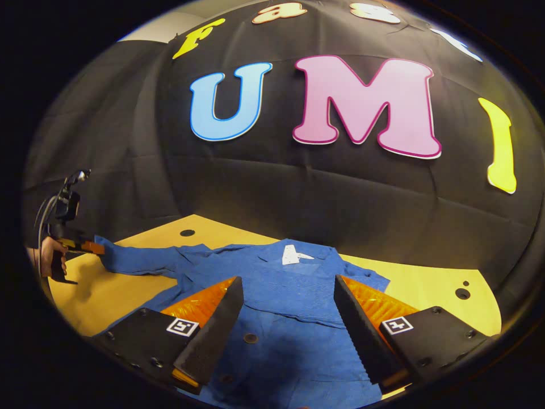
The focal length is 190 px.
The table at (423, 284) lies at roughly twenty-eight centimetres from the camera.
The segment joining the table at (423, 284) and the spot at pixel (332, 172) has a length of thirty-nine centimetres.
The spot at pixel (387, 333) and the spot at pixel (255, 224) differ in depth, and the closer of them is the spot at pixel (387, 333).
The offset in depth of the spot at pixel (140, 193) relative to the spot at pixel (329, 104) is thirty centimetres.
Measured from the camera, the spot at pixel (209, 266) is forty-one centimetres away.
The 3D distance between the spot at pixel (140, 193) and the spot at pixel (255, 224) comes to fifty-five centimetres.
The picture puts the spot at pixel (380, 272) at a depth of thirty-eight centimetres.
